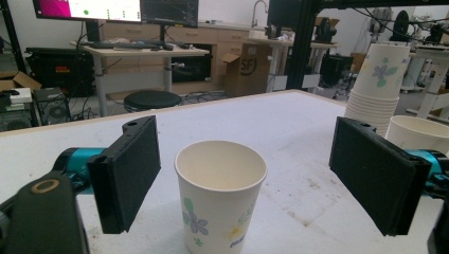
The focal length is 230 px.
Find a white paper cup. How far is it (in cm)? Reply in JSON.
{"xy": [220, 167], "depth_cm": 20.6}
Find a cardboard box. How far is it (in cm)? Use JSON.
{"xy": [247, 66], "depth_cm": 267.3}
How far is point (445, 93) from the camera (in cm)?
235.6
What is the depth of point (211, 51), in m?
2.850
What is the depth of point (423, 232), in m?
0.235
